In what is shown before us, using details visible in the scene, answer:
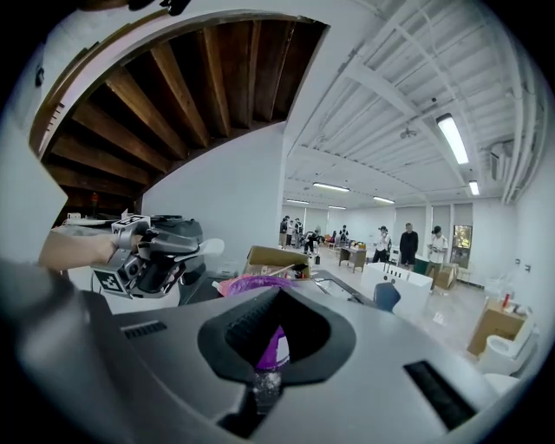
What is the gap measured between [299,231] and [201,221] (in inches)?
162.22

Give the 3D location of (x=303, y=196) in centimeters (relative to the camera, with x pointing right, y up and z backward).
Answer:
(87.4, 95.4, -479.1)

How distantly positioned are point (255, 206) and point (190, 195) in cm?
79.3

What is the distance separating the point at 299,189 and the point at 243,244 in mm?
3407

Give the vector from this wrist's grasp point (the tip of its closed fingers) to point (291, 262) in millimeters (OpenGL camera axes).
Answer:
(121, -326, -1086)

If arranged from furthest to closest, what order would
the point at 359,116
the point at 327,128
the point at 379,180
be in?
the point at 379,180
the point at 327,128
the point at 359,116

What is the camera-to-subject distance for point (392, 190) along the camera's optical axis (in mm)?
3496

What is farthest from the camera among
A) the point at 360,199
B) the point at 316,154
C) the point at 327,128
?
the point at 360,199

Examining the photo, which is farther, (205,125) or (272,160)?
(272,160)

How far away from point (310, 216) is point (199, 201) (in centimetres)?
450.3

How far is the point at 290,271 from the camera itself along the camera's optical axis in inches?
43.93

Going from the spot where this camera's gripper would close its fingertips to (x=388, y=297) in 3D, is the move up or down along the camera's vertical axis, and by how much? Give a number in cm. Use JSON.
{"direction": "down", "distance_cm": 86.9}

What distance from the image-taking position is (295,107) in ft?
3.685

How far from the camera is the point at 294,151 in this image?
2.251 metres

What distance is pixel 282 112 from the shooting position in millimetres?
1405

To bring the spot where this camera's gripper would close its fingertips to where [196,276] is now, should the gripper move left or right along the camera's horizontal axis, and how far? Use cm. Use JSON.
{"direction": "left", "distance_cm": 75.3}

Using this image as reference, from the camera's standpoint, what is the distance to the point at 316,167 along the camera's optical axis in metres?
3.098

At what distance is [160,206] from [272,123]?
1.725 meters

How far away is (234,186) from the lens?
1.481 meters

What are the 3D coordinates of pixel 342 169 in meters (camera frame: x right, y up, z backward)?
(1.539, 1.294, -2.927)

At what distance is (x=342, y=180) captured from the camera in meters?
3.662

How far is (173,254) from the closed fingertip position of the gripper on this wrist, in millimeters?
178

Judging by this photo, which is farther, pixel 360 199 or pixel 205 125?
pixel 360 199

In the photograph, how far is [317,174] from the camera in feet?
11.453

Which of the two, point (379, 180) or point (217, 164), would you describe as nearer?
point (217, 164)

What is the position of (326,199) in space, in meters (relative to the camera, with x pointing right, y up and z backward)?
(1.828, 0.862, -4.912)

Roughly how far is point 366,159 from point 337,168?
0.728 meters
